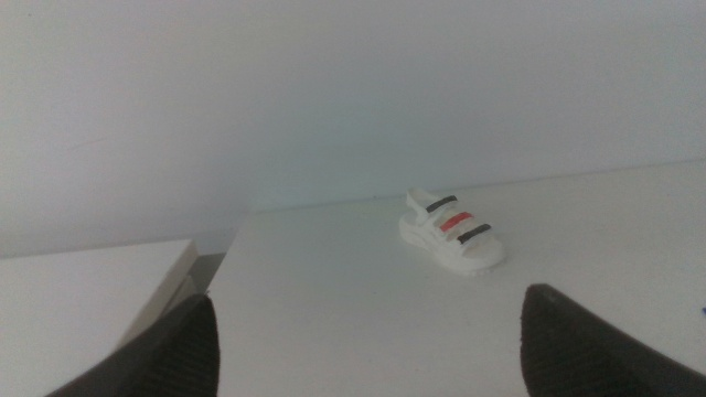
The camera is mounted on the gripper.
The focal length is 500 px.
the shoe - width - 5cm
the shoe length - 11cm
